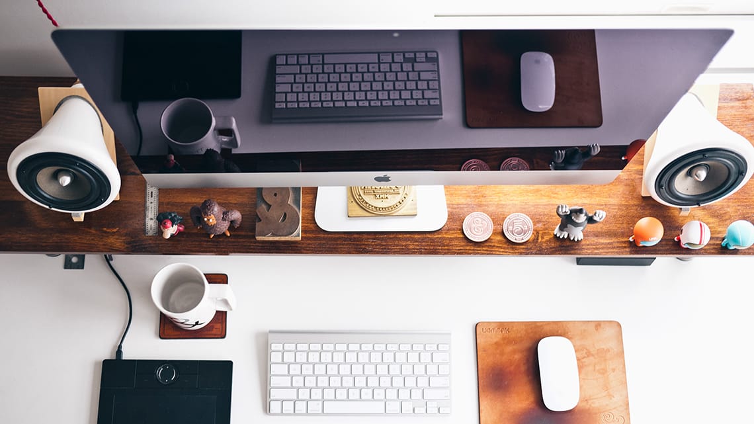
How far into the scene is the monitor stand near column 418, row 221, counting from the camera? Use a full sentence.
In camera coordinates, the monitor stand near column 418, row 221 has a depth of 102.5 centimeters.
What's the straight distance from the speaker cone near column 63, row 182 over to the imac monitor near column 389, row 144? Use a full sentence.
The straight-line distance between the speaker cone near column 63, row 182 and the imac monitor near column 389, row 144 is 41.6 centimeters.
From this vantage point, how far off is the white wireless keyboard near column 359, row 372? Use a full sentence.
The estimated depth of the white wireless keyboard near column 359, row 372 from the camera is 106.9 centimeters.
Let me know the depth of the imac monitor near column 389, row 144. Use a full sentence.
The distance from the camera to the imac monitor near column 389, row 144 is 86.4 centimeters.
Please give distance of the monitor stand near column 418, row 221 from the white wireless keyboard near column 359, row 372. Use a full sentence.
As the crow flies, the monitor stand near column 418, row 221 to the white wireless keyboard near column 359, row 372 is 24.1 centimeters.
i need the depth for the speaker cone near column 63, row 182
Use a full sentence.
The range from the camera to the speaker cone near column 63, row 182 is 91.5 centimeters.
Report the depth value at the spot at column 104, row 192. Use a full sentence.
In camera coordinates, the spot at column 104, row 192 has a depth of 94.4 centimeters.
